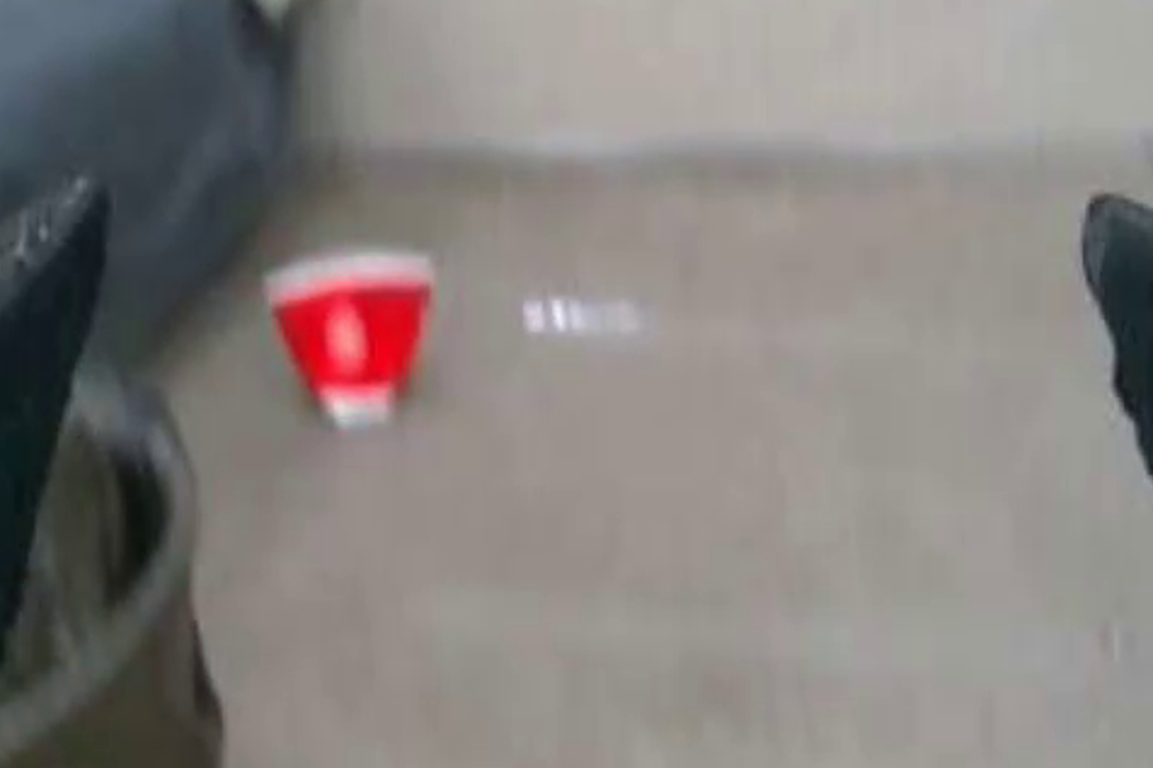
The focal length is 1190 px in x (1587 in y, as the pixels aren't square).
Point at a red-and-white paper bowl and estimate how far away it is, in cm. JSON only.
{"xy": [347, 311], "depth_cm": 108.7}
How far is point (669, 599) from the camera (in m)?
0.87
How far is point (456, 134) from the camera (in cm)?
165.1
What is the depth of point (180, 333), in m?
1.27
